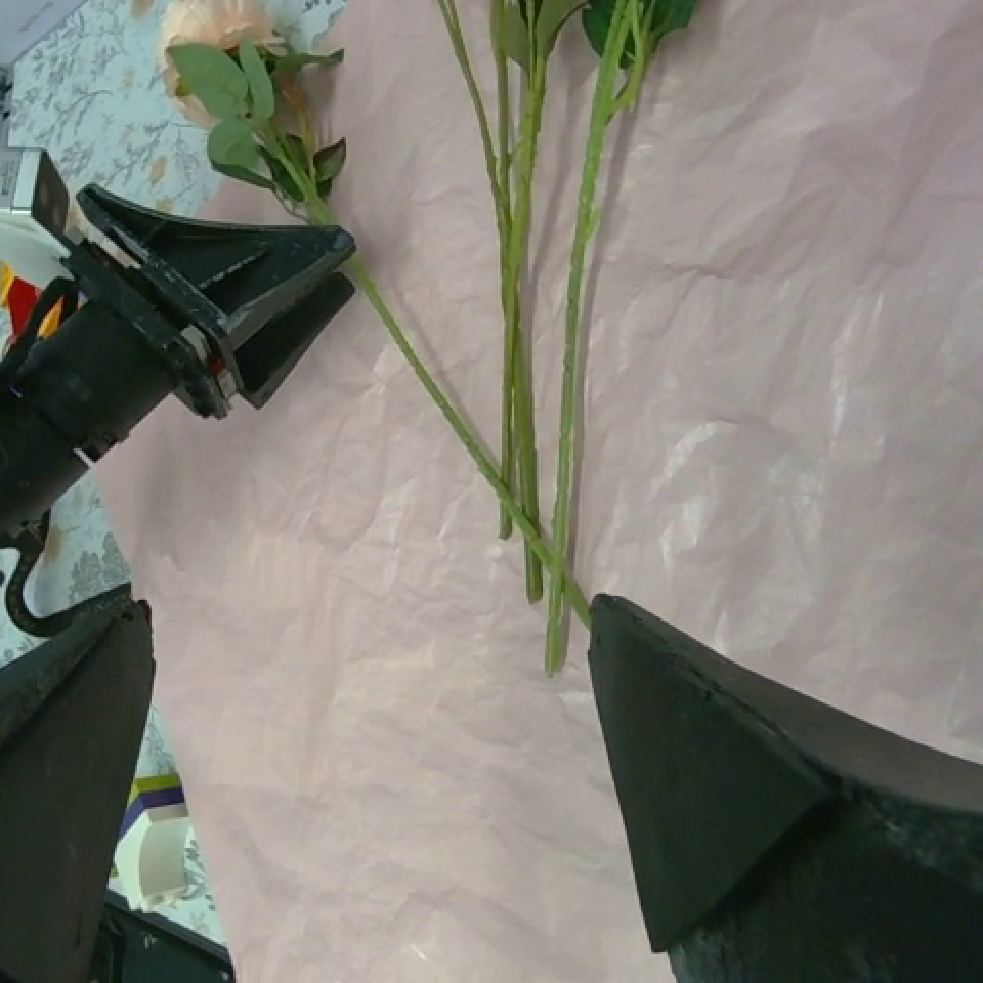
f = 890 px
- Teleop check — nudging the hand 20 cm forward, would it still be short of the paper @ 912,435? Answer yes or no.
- no
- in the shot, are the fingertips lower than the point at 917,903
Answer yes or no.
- no
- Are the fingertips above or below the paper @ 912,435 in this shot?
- below
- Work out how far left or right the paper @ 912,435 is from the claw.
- right 17 cm
